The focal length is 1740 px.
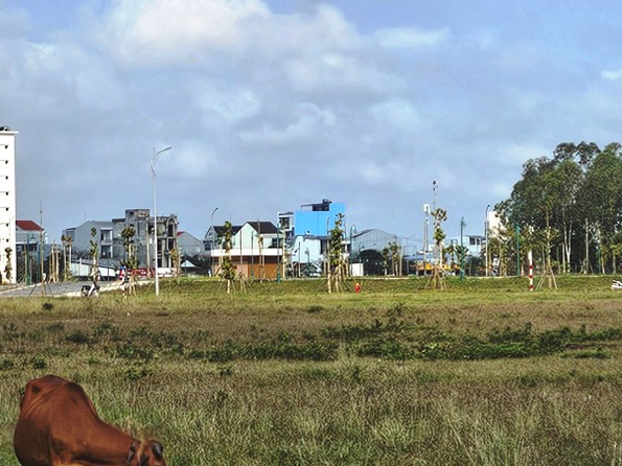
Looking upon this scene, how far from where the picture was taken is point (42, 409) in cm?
1622

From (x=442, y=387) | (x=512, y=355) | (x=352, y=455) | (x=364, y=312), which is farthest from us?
(x=364, y=312)

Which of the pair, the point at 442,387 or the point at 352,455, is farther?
the point at 442,387

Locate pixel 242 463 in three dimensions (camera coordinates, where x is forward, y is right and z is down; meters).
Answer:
(21.08, -0.84, 2.76)

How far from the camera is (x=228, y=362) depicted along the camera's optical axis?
43131 mm

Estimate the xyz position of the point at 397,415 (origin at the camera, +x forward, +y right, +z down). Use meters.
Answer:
(26.21, 1.25, 2.69)

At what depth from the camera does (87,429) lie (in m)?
15.8

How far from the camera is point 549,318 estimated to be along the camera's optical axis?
70.6m

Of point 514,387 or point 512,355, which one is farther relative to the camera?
point 512,355

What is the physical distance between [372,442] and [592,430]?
3.02 m

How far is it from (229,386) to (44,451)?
17.8 metres

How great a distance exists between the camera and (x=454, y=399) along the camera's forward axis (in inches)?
1133

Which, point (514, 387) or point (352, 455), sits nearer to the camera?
point (352, 455)

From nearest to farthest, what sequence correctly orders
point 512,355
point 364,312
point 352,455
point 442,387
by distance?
point 352,455, point 442,387, point 512,355, point 364,312

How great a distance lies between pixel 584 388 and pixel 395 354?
42.9 ft

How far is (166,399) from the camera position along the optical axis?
29.1 m

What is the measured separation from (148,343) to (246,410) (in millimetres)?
26349

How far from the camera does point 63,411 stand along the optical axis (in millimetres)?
16007

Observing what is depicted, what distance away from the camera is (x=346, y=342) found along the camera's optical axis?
5215cm

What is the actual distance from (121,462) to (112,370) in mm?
23047

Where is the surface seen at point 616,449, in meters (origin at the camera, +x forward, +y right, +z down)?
(21.51, 3.61, 2.58)

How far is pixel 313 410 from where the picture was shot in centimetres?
2717

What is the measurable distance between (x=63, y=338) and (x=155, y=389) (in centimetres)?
2640
